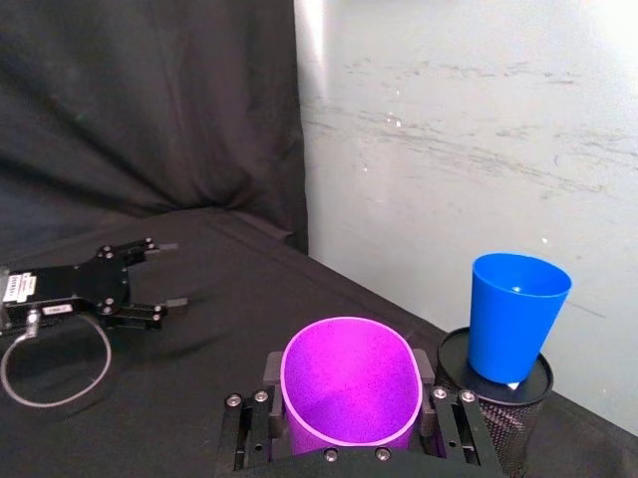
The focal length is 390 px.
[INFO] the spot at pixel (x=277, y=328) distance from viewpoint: 49.6 centimeters
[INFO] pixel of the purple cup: (x=348, y=382)
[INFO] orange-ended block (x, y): not found
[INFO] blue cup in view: yes
